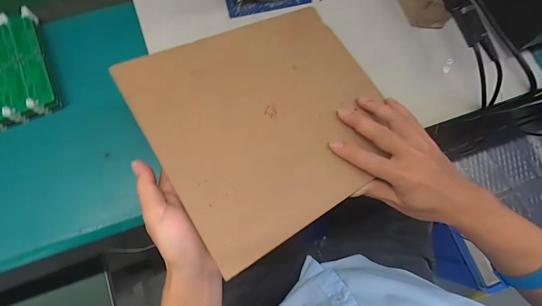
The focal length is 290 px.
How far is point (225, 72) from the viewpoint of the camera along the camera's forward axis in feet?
1.074

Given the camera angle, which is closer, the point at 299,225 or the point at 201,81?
the point at 299,225

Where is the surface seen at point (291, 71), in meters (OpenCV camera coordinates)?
(0.024, -0.098, 0.350)

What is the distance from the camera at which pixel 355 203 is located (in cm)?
51.5

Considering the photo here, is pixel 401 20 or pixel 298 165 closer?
pixel 298 165

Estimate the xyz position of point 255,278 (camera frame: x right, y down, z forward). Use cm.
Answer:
(-2.6, 20.8, 48.3)

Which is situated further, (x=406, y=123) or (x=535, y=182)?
(x=535, y=182)

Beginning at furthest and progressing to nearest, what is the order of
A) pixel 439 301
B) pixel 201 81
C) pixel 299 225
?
pixel 439 301 > pixel 201 81 > pixel 299 225

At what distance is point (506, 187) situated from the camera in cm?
86.4

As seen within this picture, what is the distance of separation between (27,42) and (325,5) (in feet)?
1.303

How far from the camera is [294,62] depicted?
14.00 inches

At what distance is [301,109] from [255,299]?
33.4cm

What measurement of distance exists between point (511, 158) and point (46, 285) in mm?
1210

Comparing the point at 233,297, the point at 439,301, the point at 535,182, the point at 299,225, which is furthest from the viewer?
the point at 535,182

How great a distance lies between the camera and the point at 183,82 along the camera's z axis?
0.308m

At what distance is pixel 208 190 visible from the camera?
270 mm

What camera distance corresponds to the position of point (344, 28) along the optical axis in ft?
1.349

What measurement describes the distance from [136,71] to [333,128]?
0.718ft

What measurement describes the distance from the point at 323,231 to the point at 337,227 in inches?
0.97

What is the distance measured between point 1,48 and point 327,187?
0.433 metres

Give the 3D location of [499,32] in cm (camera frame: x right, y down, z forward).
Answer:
(29.8, -15.7, 39.2)

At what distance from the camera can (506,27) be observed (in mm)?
394

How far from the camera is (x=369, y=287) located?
393mm
